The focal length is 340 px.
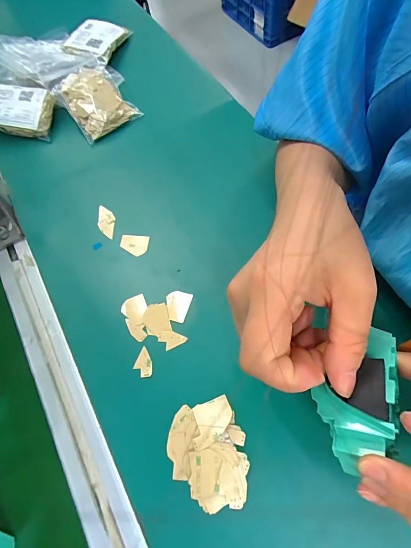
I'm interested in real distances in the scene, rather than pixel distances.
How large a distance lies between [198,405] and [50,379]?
0.438 feet

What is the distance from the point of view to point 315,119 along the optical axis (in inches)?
10.04

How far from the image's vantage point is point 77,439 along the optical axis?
0.274m

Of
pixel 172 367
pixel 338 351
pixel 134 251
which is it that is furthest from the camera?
pixel 134 251

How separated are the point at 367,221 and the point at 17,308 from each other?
329 millimetres

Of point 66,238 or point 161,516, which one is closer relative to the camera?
point 161,516

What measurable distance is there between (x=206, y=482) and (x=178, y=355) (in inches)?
3.90

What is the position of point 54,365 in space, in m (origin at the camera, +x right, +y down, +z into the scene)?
(-0.136, 0.083, 0.303)

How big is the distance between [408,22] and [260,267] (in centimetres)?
15.0

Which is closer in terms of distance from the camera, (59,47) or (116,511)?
(116,511)

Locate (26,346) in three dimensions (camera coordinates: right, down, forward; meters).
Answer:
(-0.165, 0.067, 0.311)

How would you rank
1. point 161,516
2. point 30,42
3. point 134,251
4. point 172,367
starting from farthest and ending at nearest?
point 30,42, point 134,251, point 172,367, point 161,516

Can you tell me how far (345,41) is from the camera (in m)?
0.245

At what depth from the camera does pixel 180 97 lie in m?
0.517

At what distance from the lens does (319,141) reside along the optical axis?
0.256m

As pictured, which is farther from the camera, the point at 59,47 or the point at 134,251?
the point at 59,47

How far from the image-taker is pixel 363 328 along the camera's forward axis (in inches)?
6.33

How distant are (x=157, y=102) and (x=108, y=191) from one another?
23.2 centimetres

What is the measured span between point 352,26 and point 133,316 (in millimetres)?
286

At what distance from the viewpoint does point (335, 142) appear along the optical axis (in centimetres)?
25.5

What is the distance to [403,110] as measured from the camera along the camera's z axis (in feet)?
0.700

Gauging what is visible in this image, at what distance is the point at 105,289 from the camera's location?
1.096ft

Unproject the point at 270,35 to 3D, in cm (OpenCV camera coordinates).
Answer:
(26.9, -98.7, 138.9)
